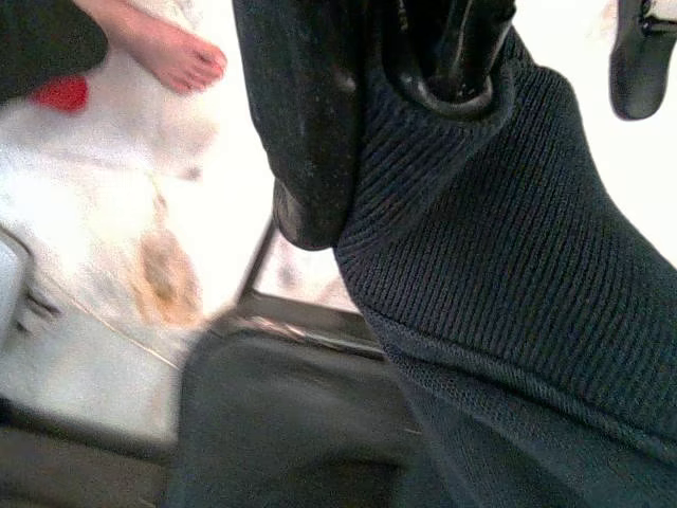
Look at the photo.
**Question:** Tell me which of point x=319, y=370 and point x=202, y=159 sits nearer to the lens.
**Answer:** point x=319, y=370

**Question:** Of point x=598, y=392 and point x=187, y=407, which has the smaller depth?
**Answer:** point x=598, y=392

**Question:** What depth would a depth sensor at the camera report for point x=422, y=183 (millimeters)? A rough figure will do.
**Answer:** 61

**Question:** From this vantage point, how far off is point x=457, y=347 (millimeters)? A rough figure will do.
**Answer:** 70

**Question:** What's the camera depth reading for point x=106, y=189 (millimeters)? A rough figure will do.
**Answer:** 688

**Question:** How far is point x=187, y=407 from point x=202, y=159 (millimeters)? A rough figure will do.
**Answer:** 496

